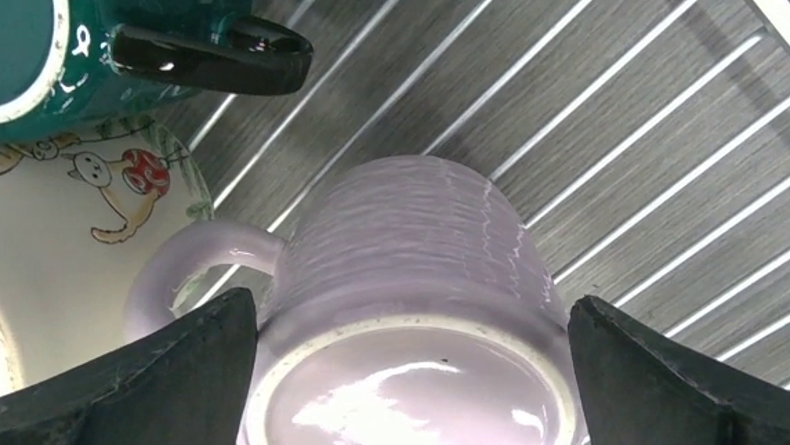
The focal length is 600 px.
Across the image, toward the dark teal mug at [46, 10], which way does the mauve mug at [412, 413] need to go? Left or right?
Answer:
left
With the mauve mug at [412, 413] as the goal, is the required motion of the cream mug at [6, 234] to the left or to the right in the image?
Answer:
right
Up or down in the image: which way must the mauve mug at [412, 413] move to reach the dark teal mug at [46, 10]?
Answer:
up
Looking at the picture, is the dark teal mug at [46, 10] down or up from the cream mug at [6, 234]? Just say which.
Answer:
up
